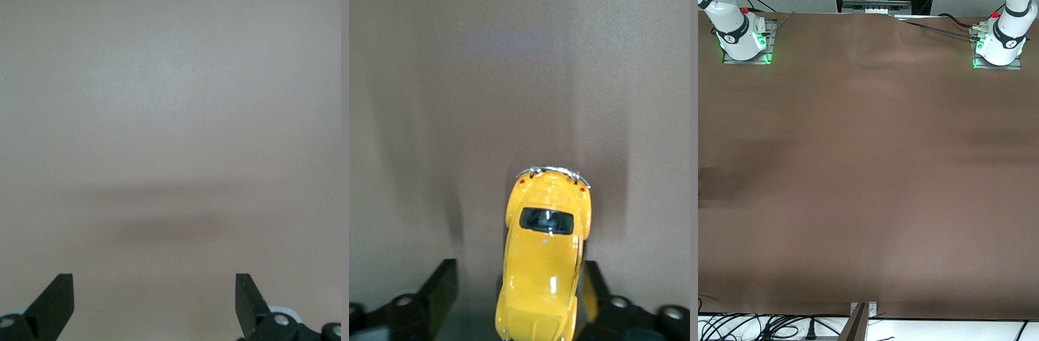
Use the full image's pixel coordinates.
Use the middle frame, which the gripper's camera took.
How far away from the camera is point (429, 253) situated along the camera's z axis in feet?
0.59

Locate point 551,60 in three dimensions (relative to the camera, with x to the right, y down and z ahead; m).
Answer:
(0.017, -0.060, 0.148)

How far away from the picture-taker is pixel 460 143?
164mm

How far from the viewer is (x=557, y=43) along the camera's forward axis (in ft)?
0.48

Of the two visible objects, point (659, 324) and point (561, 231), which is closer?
point (659, 324)

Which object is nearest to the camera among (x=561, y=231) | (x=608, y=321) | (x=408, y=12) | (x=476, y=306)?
(x=608, y=321)

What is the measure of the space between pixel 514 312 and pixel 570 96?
0.12 m

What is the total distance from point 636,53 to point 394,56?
0.14 meters

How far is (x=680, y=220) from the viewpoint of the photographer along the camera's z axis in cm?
15.0

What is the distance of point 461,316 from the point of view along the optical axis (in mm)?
185

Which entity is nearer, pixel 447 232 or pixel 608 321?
pixel 608 321

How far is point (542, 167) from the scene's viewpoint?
15.3cm

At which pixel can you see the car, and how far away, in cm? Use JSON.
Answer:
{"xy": [542, 277], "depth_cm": 13.3}

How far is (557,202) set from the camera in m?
0.14

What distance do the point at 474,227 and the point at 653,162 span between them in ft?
0.37

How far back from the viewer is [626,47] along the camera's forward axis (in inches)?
5.52

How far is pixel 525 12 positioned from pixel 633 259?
153 mm

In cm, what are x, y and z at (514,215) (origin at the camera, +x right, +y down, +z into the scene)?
(-0.2, 2.3, 14.2)
